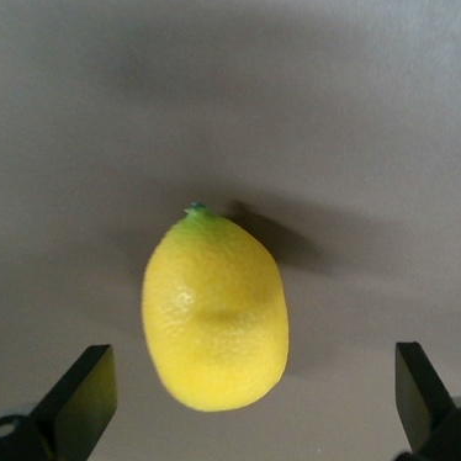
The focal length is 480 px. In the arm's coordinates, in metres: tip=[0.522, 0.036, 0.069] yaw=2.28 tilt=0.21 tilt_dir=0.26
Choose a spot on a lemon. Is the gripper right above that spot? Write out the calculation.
Lemon: at (215, 313)
Spot straight below the gripper: (264, 314)
Gap right in the picture ≈ -0.017 m
Gap up in the picture ≈ 0.006 m
Picture right, in the arm's axes = (cos(yaw), sin(yaw)) = (cos(2.28), sin(2.28)) = (-0.651, 0.759)
Picture up, in the arm's axes = (-sin(yaw), cos(yaw)) = (-0.759, -0.651)
Move = gap right × picture right + gap up × picture up = -0.017 × (-0.651, 0.759) + 0.006 × (-0.759, -0.651) = (0.007, -0.017) m
Target = tip + move = (0.522, 0.036) + (0.007, -0.017) = (0.529, 0.019) m
Length of the move = √(0.007² + (-0.017)²) = 0.018 m
Lined up (within 0.02 m)? 0.018 < 0.02, so yes
